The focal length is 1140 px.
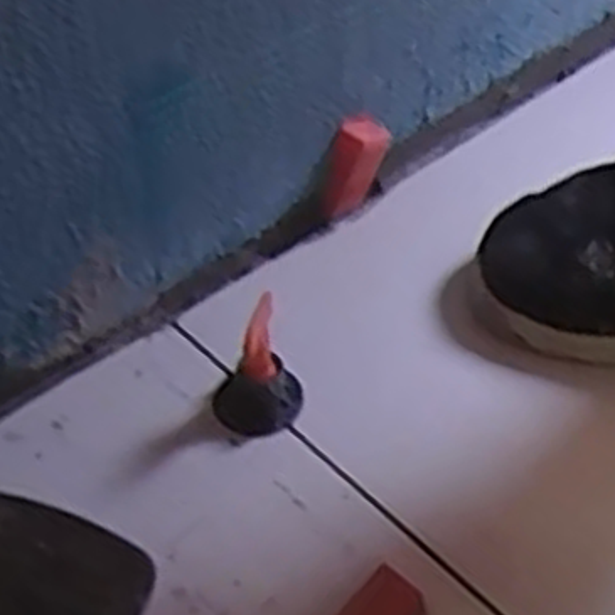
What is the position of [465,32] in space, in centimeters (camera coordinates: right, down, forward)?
(7.6, -13.2, 53.6)

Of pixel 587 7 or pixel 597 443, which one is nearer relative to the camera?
pixel 597 443

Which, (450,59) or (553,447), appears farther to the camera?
(450,59)

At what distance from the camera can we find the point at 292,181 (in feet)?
1.652

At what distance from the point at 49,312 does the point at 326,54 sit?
0.153 m

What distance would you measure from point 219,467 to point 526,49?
285 millimetres

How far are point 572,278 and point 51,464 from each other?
217 mm

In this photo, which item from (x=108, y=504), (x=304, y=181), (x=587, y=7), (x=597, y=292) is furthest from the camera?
(x=587, y=7)

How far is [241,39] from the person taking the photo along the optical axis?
0.428 meters

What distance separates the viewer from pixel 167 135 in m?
0.428

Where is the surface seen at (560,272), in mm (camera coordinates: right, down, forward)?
(105, -15, 472)

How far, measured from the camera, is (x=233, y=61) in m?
0.430

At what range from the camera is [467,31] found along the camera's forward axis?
0.537m

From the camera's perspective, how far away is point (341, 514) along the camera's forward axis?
423 millimetres

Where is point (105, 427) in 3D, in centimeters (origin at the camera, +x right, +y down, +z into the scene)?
(-7.7, 4.5, 44.3)

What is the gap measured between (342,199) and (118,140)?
0.474 feet

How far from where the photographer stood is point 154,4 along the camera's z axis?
38.8 centimetres

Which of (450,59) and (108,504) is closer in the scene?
(108,504)

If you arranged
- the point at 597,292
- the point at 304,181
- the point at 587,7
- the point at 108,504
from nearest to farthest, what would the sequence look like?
the point at 108,504 < the point at 597,292 < the point at 304,181 < the point at 587,7

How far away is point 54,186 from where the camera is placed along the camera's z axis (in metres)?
0.399

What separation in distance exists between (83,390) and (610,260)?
218mm

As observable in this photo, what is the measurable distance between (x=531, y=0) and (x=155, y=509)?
0.315 m

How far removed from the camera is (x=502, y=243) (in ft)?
1.614
